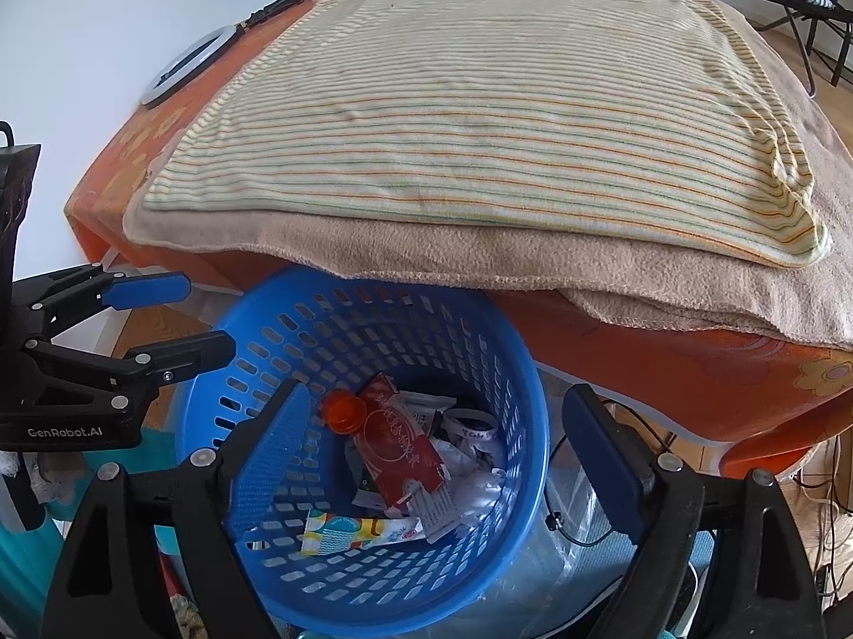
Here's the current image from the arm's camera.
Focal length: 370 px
The small orange cup measures 51 mm across.
Ranking the striped wrapper and the red carton by depth, the farther comes out as the red carton.
Comparing how far the blue perforated basket and the small orange cup are from the camera, the farther is the small orange cup.
